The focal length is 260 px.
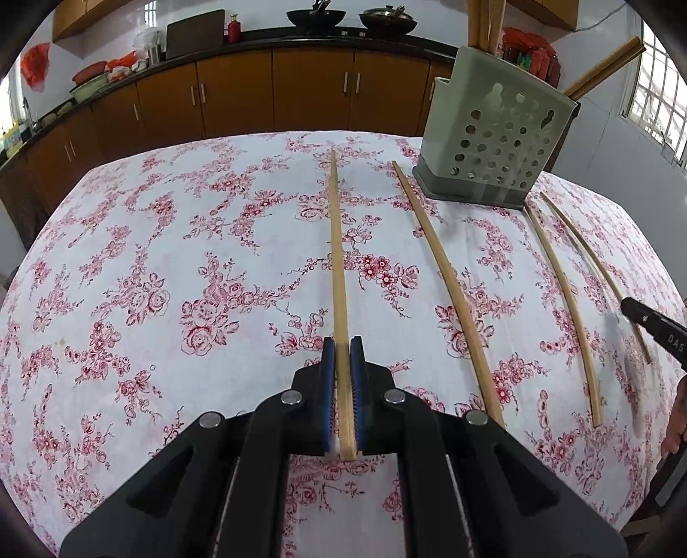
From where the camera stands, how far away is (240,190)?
0.211 meters

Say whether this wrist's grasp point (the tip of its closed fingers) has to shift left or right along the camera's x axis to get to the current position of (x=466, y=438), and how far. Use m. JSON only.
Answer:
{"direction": "right", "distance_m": 0.033}

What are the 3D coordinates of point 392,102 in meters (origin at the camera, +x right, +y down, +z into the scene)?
(0.254, -0.896, 1.112)

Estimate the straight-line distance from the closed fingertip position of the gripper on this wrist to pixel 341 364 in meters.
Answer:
0.013

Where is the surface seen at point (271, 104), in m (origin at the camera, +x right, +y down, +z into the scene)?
(-0.350, -0.857, 1.060)

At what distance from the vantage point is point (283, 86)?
0.996 metres

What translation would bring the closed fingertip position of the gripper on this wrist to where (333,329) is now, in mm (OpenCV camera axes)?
(-4, -9, 5)

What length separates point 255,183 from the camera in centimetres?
21.7

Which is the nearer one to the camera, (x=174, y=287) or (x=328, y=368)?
(x=328, y=368)

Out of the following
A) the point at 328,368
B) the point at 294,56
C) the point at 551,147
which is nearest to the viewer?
the point at 328,368

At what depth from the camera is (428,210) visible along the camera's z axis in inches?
8.42

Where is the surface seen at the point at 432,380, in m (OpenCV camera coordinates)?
(0.046, 0.052, 0.124)

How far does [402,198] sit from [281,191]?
0.105 meters

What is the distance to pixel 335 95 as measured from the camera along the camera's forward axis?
3.504ft

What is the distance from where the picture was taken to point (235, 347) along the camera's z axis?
0.127 metres

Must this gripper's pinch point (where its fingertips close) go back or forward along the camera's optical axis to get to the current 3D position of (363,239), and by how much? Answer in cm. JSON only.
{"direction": "forward", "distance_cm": 5.3}

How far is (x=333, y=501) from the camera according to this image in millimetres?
84

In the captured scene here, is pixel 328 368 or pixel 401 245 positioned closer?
pixel 328 368

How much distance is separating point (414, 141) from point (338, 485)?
35.8cm

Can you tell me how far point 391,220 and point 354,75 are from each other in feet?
3.981

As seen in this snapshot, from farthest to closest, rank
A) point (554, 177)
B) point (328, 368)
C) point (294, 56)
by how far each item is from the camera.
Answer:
1. point (294, 56)
2. point (554, 177)
3. point (328, 368)

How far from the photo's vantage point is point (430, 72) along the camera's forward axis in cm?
97.0

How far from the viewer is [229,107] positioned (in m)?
1.029

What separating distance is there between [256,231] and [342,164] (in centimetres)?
12.2

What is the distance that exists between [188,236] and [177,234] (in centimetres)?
1.2

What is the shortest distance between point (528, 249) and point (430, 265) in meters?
0.114

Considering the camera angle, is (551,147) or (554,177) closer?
(551,147)
